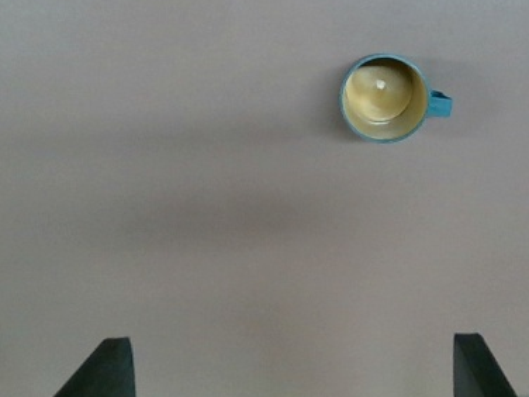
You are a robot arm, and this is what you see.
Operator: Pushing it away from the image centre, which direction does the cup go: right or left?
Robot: Right.
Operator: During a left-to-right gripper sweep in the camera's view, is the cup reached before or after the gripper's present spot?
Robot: After.
